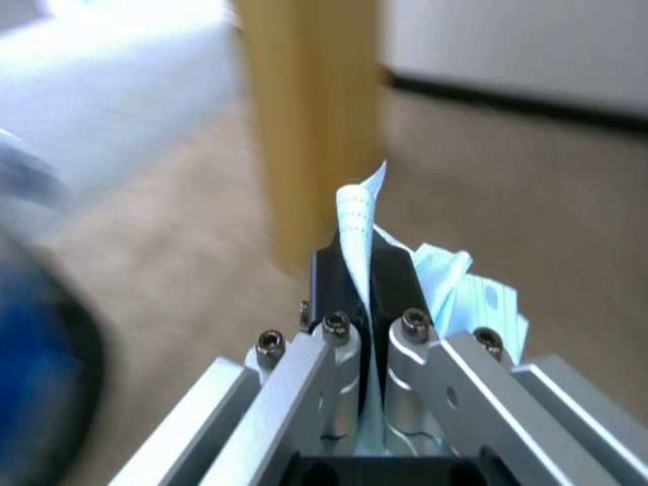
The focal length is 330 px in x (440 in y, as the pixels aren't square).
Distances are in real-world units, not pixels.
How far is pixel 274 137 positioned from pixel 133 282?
0.426m

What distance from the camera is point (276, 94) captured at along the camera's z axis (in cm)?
48.4

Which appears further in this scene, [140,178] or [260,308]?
[140,178]

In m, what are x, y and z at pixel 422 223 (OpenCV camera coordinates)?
(0.206, -0.033, 0.714)

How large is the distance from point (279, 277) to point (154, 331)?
24.5 centimetres

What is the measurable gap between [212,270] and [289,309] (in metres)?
0.197

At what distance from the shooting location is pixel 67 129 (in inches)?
46.91

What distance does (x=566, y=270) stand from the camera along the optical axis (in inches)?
23.80

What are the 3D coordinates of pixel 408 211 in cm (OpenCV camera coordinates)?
(18.4, -5.4, 74.1)

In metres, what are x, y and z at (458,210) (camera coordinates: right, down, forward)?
(0.291, -0.056, 0.727)

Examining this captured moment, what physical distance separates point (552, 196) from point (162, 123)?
1.176 meters

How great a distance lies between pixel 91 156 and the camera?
1.056 metres

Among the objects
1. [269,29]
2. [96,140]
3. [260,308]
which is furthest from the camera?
[96,140]

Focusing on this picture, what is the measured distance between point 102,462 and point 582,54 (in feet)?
3.625

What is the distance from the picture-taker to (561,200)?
710 millimetres

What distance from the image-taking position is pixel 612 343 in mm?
514

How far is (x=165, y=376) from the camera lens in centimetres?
56.0

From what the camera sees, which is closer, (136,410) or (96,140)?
(136,410)

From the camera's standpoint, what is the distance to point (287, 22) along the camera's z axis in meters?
0.467

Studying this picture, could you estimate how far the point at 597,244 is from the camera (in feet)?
2.069

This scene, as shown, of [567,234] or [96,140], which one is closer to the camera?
[567,234]

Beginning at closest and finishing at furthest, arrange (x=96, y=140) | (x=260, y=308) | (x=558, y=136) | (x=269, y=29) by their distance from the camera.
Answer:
1. (x=269, y=29)
2. (x=260, y=308)
3. (x=558, y=136)
4. (x=96, y=140)

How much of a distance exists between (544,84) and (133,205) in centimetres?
106.9
